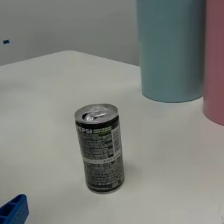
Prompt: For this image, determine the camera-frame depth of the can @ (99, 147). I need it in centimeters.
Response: ~31.8 centimeters.

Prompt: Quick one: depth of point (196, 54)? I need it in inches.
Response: ~21.4 inches.

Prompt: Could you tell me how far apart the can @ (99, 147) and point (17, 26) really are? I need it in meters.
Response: ~1.381 meters.

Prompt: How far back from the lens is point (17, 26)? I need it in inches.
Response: ~59.4 inches.

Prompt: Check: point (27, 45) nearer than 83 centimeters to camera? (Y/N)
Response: N.

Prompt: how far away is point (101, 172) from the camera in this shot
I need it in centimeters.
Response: ~33.3 centimeters.

